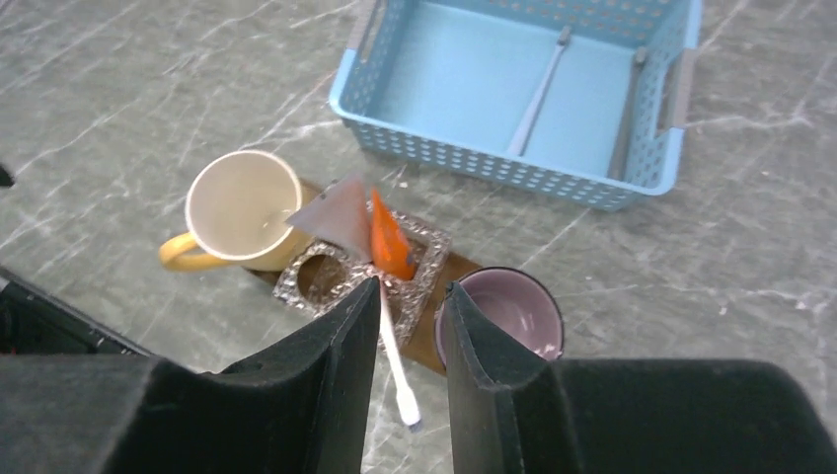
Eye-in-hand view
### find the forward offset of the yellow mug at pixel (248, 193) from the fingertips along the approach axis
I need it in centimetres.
16.6

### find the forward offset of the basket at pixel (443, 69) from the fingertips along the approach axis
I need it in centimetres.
35.4

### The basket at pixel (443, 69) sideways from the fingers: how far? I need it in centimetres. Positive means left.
-2.3

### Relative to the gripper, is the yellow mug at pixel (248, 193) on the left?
Yes.

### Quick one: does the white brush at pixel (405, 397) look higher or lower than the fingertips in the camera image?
Lower.

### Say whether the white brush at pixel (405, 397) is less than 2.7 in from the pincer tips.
No.

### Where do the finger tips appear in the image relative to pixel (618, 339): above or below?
Above.

